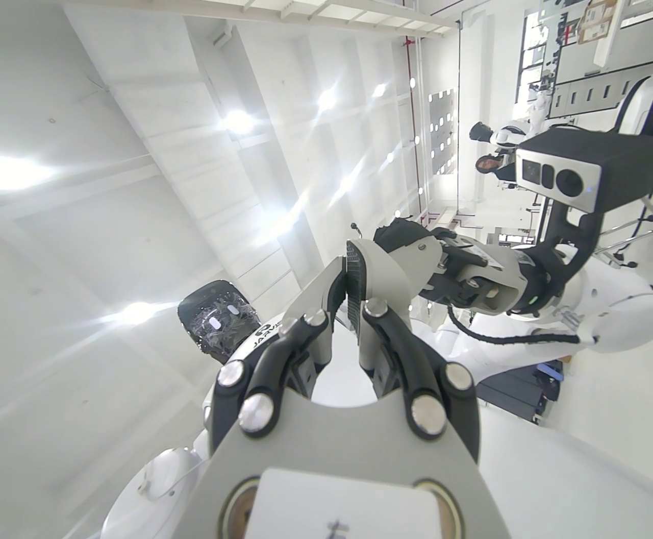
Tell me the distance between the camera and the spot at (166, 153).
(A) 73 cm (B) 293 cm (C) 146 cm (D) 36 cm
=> (B) 293 cm
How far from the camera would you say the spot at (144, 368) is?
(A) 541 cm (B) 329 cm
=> (B) 329 cm
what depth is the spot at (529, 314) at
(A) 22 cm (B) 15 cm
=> (A) 22 cm
